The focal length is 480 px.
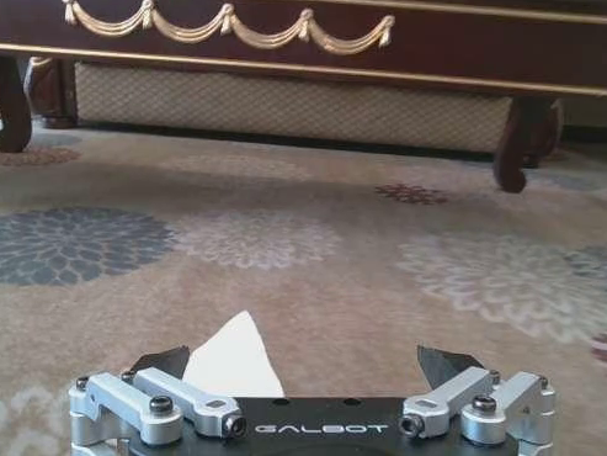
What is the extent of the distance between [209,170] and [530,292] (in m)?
0.927

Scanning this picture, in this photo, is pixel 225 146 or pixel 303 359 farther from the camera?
pixel 225 146

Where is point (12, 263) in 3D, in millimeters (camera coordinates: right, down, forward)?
(-447, 54, 718)

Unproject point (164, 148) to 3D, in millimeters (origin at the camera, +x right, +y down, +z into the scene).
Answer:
(-477, -272, 1644)

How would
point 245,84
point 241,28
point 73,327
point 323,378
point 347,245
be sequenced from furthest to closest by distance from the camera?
point 245,84 → point 347,245 → point 241,28 → point 73,327 → point 323,378

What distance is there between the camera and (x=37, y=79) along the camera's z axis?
175.3 centimetres

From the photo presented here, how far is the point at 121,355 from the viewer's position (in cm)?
52.6

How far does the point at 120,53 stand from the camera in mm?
678

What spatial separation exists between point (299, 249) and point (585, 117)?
245.7cm

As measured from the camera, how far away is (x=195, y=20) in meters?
0.663

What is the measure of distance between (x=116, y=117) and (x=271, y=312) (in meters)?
1.448

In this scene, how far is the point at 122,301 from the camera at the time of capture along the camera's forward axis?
638 mm

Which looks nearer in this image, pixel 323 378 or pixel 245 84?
pixel 323 378

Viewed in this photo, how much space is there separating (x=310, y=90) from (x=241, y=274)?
1.172 meters

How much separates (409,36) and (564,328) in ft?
1.498

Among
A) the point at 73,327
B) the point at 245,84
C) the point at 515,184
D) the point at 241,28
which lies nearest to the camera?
the point at 73,327

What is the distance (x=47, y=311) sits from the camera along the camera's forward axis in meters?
0.596

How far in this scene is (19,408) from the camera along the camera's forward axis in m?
0.431

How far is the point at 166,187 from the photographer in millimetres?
1188

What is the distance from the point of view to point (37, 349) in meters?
0.521

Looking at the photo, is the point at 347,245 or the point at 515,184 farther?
the point at 515,184

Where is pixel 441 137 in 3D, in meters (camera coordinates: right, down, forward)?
(0.509, -0.334, 1.823)

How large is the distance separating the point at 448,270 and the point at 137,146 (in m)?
1.207
